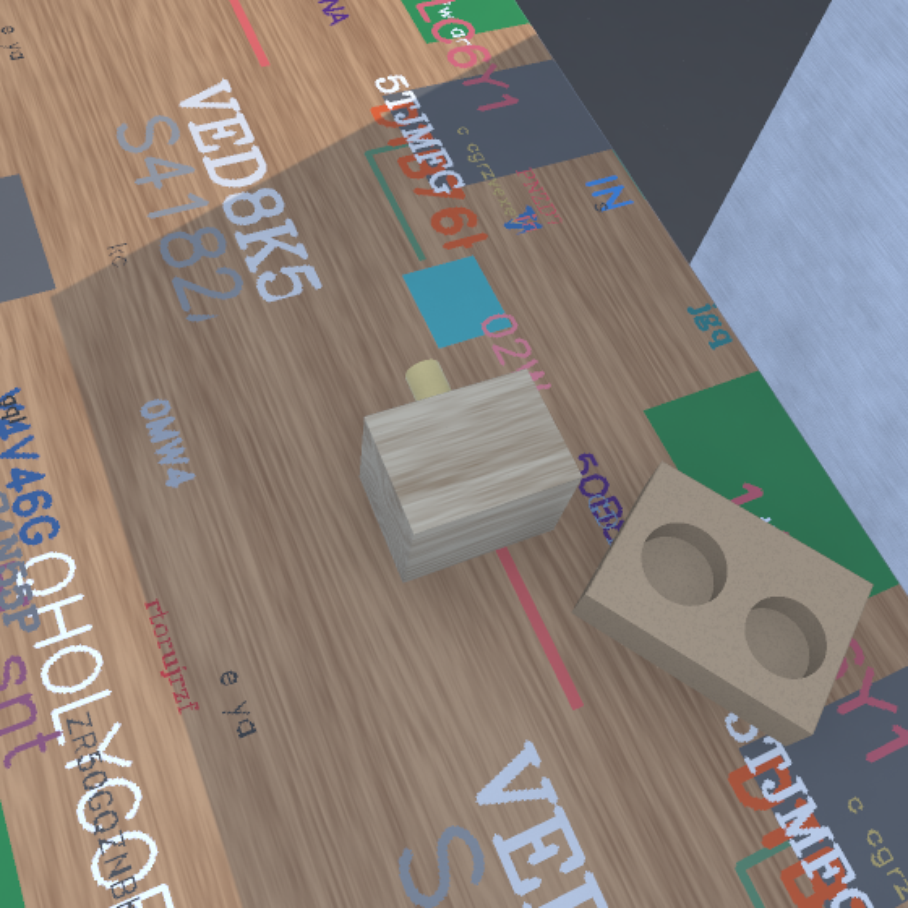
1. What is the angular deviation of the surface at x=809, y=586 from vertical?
90°
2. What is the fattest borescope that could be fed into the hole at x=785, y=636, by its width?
30 millimetres
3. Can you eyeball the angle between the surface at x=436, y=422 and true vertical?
90°
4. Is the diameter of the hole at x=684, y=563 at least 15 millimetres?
Yep
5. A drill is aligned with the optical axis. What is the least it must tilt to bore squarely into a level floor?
28°
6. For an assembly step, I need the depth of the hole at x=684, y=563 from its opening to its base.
13 millimetres
